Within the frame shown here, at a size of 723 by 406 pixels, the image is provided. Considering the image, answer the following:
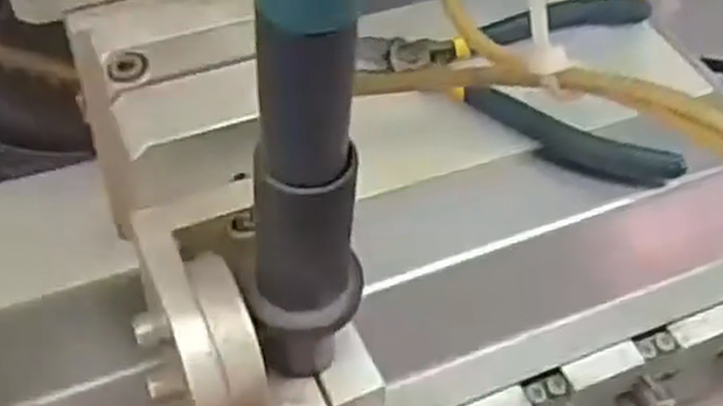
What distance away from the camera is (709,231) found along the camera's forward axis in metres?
0.358

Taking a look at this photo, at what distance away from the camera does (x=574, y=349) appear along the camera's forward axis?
31.4 cm

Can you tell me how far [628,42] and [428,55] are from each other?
0.092 meters

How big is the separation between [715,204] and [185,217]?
0.247 m

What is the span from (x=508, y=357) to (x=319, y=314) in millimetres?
161

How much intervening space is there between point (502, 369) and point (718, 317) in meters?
0.084

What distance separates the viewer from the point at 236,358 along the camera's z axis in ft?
0.524

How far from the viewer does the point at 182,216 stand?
0.173 m

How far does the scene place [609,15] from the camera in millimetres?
391

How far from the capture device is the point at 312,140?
0.137 m

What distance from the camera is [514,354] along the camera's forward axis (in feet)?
1.027

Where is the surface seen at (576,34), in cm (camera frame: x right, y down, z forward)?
(9.0, -7.1, 39.2)

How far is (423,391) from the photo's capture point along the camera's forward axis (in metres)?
0.300

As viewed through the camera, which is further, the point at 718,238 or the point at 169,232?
the point at 718,238

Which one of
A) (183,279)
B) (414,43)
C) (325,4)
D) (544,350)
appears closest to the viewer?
(325,4)

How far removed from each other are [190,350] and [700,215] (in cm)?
25.6

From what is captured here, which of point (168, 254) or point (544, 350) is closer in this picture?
point (168, 254)

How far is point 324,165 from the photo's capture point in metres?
0.141

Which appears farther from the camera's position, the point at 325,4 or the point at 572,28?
the point at 572,28

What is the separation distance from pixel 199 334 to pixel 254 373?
0.012 m

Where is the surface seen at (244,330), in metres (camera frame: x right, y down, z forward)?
(-0.020, 0.022, 0.160)

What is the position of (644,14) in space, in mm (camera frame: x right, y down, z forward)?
(117, -78, 387)

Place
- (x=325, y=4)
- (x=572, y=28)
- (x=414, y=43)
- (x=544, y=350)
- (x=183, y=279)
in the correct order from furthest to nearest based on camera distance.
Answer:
(x=572, y=28), (x=414, y=43), (x=544, y=350), (x=183, y=279), (x=325, y=4)
